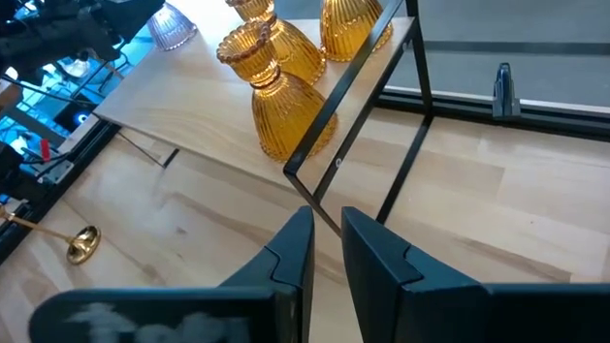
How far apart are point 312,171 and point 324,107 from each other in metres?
0.046

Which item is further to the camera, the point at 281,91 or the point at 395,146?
the point at 395,146

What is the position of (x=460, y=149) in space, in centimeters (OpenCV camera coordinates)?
(17.7, -2.5, 35.8)

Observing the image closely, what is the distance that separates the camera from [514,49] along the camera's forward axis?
4.708 ft

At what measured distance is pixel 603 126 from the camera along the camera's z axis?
296mm

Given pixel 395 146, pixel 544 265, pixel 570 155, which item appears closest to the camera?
pixel 544 265

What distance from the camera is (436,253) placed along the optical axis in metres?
0.310

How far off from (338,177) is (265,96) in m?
0.200

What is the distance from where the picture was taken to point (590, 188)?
28.7 centimetres

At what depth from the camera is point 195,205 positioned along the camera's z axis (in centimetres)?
47.6

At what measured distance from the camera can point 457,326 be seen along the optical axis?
4.5 centimetres

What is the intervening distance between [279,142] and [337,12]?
131 millimetres

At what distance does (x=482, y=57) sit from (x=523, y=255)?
1.492 m

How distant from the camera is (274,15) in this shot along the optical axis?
256mm

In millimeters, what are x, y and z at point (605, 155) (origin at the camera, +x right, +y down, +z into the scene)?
(285, -15, 296)

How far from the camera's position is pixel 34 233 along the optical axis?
610 mm

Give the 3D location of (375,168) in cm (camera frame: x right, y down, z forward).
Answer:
(8.7, -0.4, 39.0)

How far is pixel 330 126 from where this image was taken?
238 millimetres

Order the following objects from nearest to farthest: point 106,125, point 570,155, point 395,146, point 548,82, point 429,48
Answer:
point 570,155
point 395,146
point 106,125
point 548,82
point 429,48

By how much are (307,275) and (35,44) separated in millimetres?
499

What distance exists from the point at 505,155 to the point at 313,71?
0.224 meters

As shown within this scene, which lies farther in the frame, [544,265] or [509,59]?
[509,59]

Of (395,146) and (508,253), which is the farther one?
(395,146)
